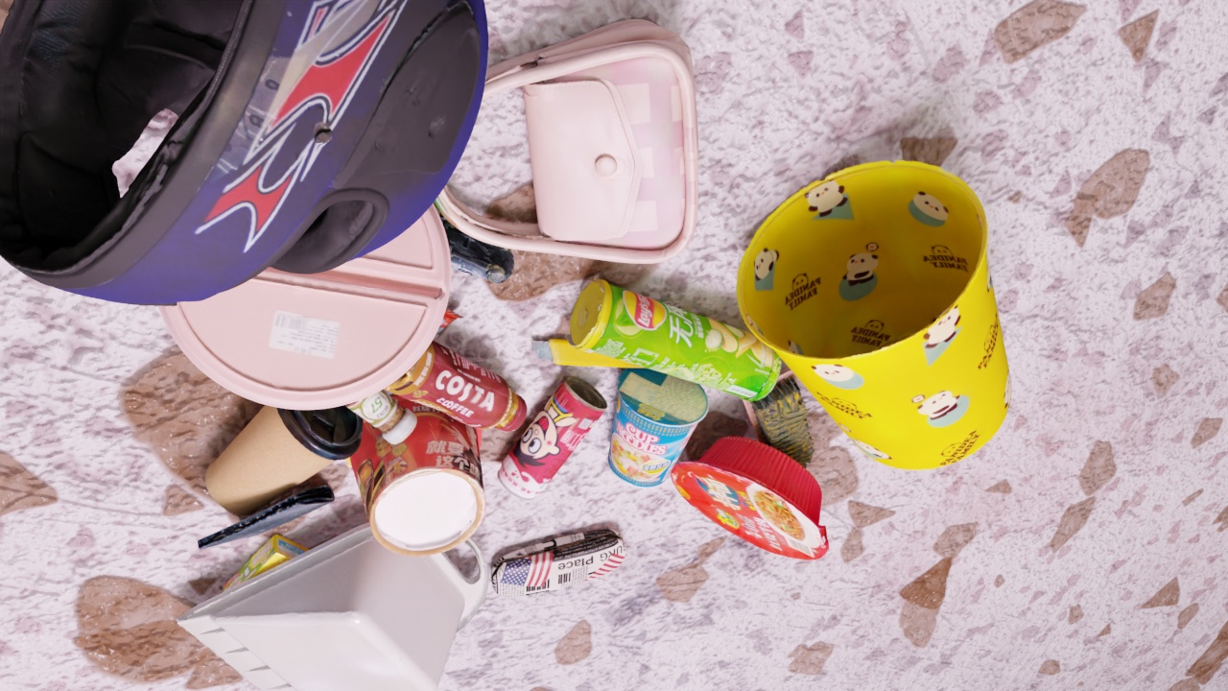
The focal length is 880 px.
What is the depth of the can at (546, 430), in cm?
92.0
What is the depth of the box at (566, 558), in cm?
103.7
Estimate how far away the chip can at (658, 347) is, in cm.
88.4
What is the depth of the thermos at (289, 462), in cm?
81.0
